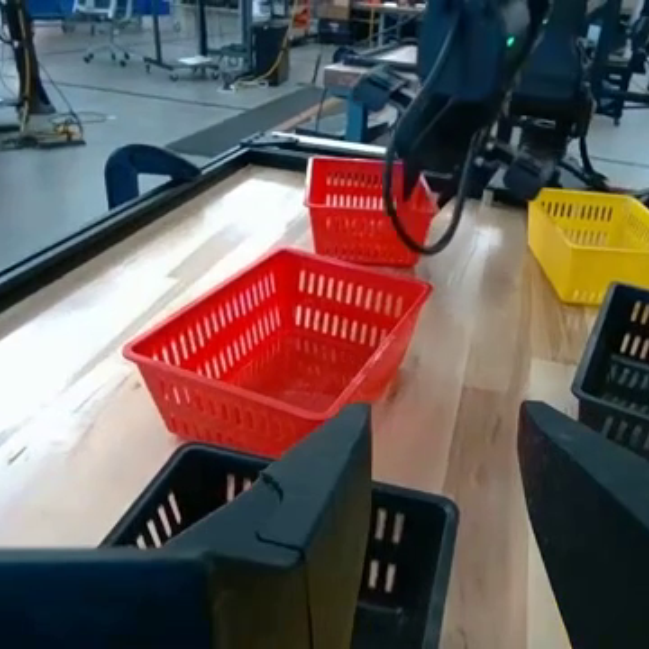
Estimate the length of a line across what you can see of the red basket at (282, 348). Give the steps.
Real size: about 16.6 cm
Edges: (164, 419), (405, 277)
Size in pixels = sqrt((405 - 164)^2 + (419 - 277)^2) = 280 px
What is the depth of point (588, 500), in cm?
7.7
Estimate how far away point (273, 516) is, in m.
0.064
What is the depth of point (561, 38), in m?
0.638
